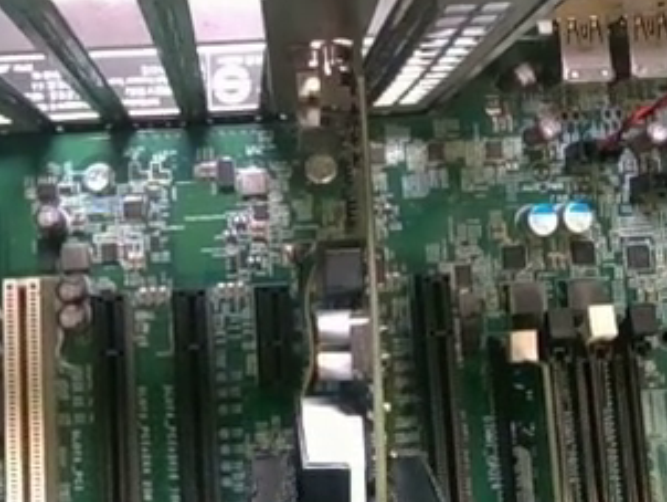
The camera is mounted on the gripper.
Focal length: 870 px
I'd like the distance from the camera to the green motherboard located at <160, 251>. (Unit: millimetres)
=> 225
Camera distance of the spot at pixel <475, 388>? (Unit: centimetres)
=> 23.2
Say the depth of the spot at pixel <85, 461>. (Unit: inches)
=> 8.7
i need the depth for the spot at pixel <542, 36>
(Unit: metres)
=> 0.215
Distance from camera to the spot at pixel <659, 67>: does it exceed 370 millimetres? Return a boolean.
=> False
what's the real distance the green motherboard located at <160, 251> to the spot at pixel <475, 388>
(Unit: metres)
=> 0.089
